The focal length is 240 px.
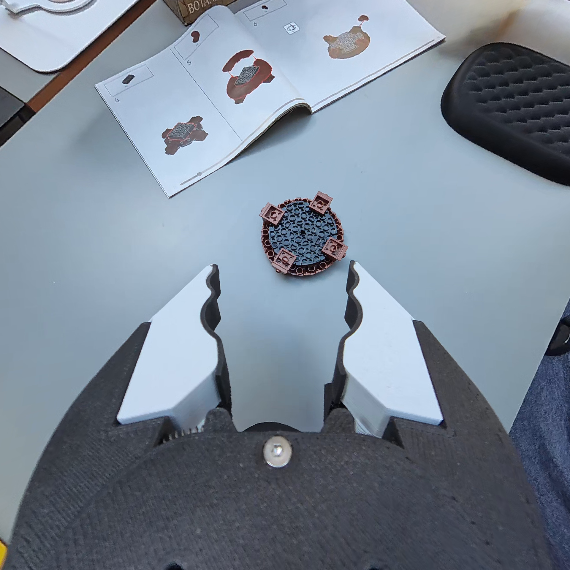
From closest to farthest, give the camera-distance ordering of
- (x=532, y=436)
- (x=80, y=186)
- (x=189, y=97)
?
(x=532, y=436) → (x=80, y=186) → (x=189, y=97)

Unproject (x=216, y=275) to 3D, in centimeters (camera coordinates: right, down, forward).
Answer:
(-3.5, -0.5, 12.5)

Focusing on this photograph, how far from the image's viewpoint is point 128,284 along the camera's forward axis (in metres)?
0.23

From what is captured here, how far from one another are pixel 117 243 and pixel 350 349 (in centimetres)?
25.9

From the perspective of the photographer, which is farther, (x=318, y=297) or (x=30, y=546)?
(x=318, y=297)

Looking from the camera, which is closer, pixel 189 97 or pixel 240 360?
pixel 240 360

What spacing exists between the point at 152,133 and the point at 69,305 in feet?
0.66

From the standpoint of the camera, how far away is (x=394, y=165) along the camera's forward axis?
25.9 centimetres

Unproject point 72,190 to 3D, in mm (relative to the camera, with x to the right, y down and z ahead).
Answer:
(-225, -100, 254)

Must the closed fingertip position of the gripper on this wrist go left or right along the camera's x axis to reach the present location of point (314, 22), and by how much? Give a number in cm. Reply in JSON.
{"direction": "right", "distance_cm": 3.7}

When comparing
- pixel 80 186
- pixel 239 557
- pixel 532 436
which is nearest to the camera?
pixel 239 557

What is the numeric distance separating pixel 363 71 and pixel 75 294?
1.308ft

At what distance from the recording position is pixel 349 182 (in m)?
0.26

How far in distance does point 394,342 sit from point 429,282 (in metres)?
0.19

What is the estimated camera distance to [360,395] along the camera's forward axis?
0.07 metres

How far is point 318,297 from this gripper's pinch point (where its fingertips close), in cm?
8.9

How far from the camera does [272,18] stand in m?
0.30

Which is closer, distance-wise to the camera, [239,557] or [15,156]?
[239,557]

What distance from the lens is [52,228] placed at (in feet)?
0.80

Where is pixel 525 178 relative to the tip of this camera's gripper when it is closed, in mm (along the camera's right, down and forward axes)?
(257, -99, 102)

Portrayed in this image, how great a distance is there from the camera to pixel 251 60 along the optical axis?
26.3 cm

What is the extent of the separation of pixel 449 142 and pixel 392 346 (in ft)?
0.97

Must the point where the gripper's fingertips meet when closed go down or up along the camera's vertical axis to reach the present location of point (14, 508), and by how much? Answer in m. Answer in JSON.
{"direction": "down", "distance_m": 0.196}

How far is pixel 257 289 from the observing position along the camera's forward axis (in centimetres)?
23.3

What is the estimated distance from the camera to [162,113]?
0.894ft

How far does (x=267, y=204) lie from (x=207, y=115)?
142 mm

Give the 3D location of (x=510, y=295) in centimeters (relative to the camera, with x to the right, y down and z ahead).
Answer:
(21.7, 1.0, 23.0)
